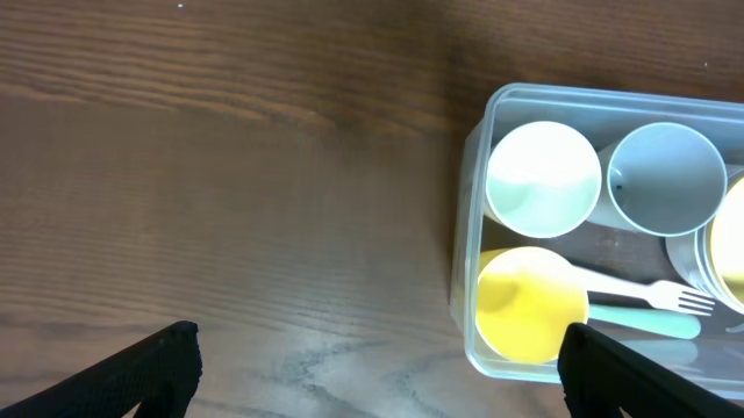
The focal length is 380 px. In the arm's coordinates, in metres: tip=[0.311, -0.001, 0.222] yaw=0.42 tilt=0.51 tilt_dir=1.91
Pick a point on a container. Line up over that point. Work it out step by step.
Container: at (623, 253)
Going straight down, the gripper lands at: (361, 261)
Gap right in the picture: about 0.232 m
Gap up in the picture: about 0.008 m
Picture right, in the arm's axes = (cos(yaw), sin(yaw)) = (cos(0.42), sin(0.42)) = (0.913, 0.408)
Picture up, in the arm's axes = (-sin(yaw), cos(yaw)) = (-0.408, 0.913)
Move = gap right * picture right + gap up * picture up = 0.232 * (0.913, 0.408) + 0.008 * (-0.408, 0.913) = (0.209, 0.102) m
Target = tip + move = (0.311, -0.001) + (0.209, 0.102) = (0.520, 0.101) m
Length of the move = sqrt(0.209^2 + 0.102^2) = 0.233 m
Lined up already (within 0.02 m)? 0.233 >= 0.02, so no
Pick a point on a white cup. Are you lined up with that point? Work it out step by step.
White cup: at (543, 175)
Going straight down, the gripper lands at: (361, 261)
Gap right in the picture: about 0.117 m
Gap up in the picture: about 0.064 m
Picture right, in the arm's axes = (cos(yaw), sin(yaw)) = (cos(0.42), sin(0.42)) = (0.913, 0.408)
Picture up, in the arm's axes = (-sin(yaw), cos(yaw)) = (-0.408, 0.913)
Move = gap right * picture right + gap up * picture up = 0.117 * (0.913, 0.408) + 0.064 * (-0.408, 0.913) = (0.081, 0.106) m
Target = tip + move = (0.311, -0.001) + (0.081, 0.106) = (0.392, 0.105) m
Length of the move = sqrt(0.081^2 + 0.106^2) = 0.133 m
Lined up (within 0.02 m)? 0.133 >= 0.02, so no
